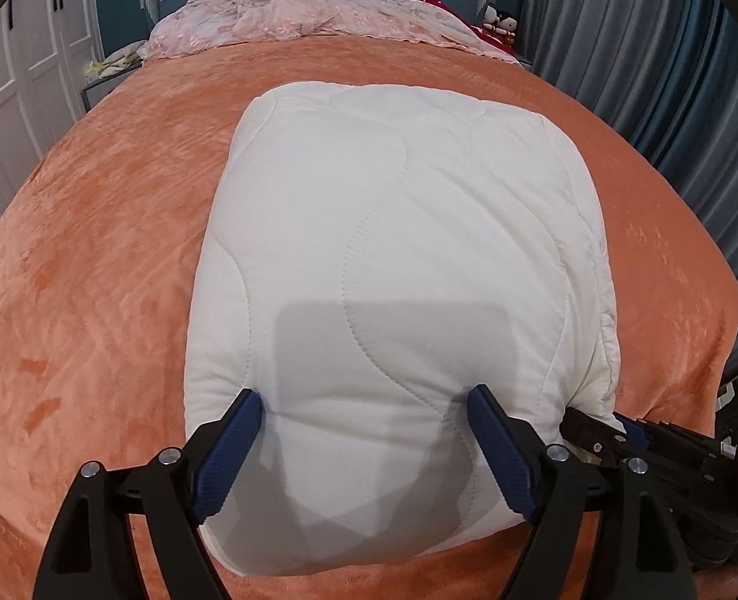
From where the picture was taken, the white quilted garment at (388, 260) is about 0.126 meters away.
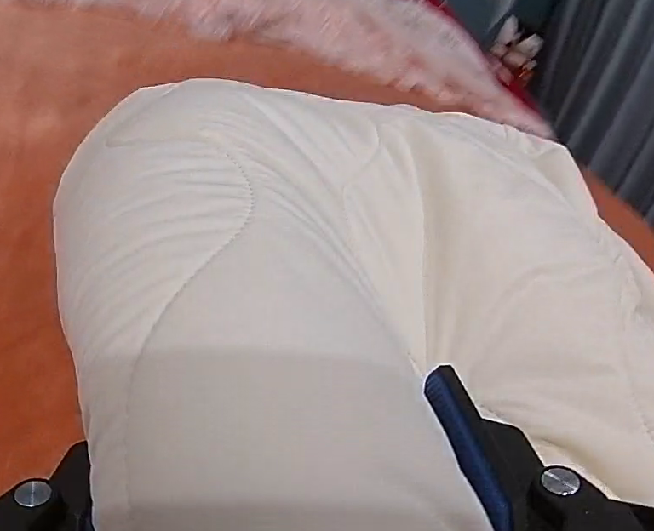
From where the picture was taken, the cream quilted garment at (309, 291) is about 0.108 meters away.
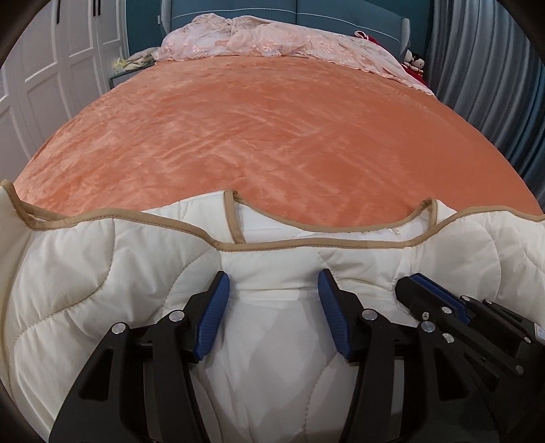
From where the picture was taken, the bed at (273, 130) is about 0.244 meters away.
